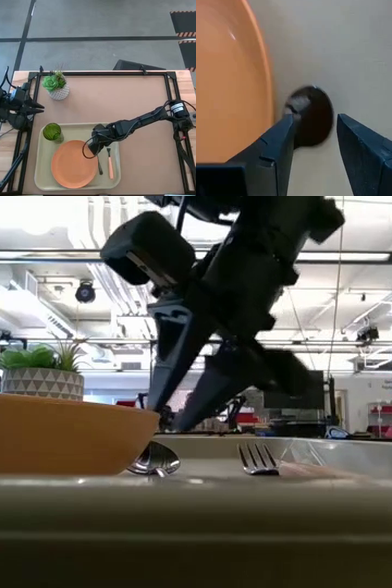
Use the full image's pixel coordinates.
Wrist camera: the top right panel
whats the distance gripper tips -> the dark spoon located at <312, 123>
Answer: Straight-line range from the fingertips to the dark spoon located at <312, 123>: 2.8 centimetres.
